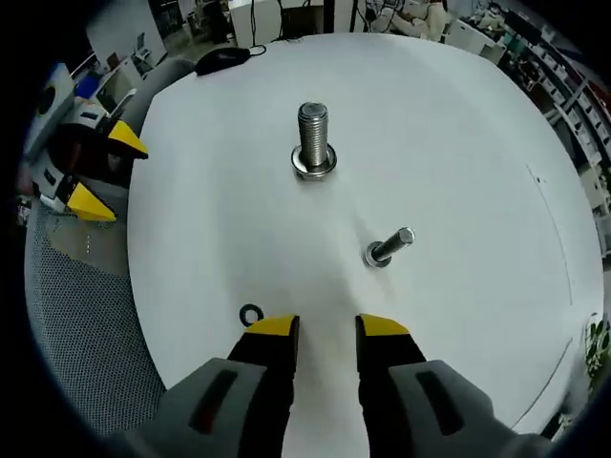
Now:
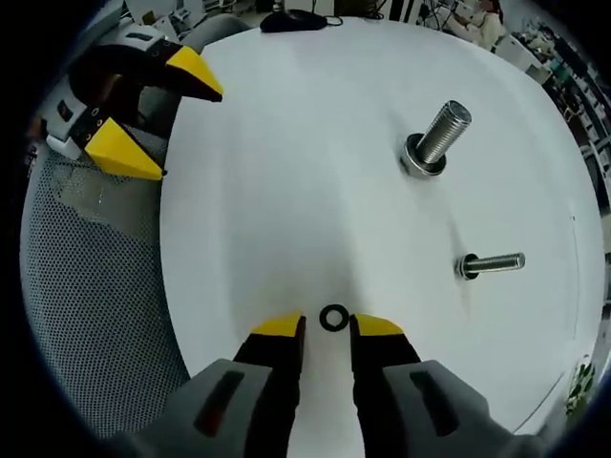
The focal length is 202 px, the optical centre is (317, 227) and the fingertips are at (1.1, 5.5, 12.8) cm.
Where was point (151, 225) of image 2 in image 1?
[123, 261]
